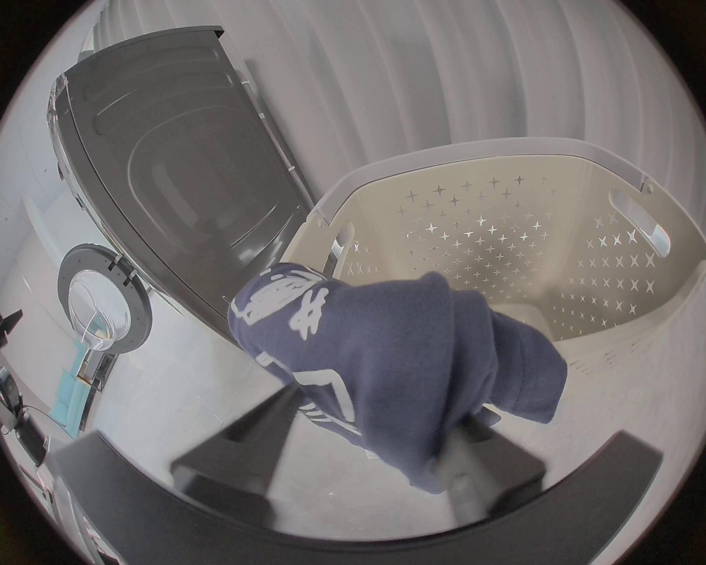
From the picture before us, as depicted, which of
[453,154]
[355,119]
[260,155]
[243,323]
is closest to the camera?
[243,323]

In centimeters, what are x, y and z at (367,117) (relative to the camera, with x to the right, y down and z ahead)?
(3.8, -43.1, 40.1)

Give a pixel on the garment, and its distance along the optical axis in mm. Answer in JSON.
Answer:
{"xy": [396, 347], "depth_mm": 54}

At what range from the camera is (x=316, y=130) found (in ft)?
1.567

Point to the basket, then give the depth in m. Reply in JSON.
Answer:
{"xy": [478, 220], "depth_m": 0.252}

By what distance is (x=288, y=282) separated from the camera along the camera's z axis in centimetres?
8.6

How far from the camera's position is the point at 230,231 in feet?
1.002

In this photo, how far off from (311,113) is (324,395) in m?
0.672

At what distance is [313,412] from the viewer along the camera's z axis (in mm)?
101

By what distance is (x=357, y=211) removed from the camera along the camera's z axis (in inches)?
9.63

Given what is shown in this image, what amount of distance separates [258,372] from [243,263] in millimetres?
361

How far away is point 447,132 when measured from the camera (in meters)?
0.368

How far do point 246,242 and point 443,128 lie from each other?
1.743 ft

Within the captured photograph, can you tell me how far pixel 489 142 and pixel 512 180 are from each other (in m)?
0.062

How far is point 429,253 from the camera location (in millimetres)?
318

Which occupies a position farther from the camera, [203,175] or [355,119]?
[355,119]

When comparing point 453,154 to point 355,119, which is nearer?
point 453,154

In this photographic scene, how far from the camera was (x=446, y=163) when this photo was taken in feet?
0.688

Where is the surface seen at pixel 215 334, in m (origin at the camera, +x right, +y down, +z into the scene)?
(-0.246, 0.093, 0.289)
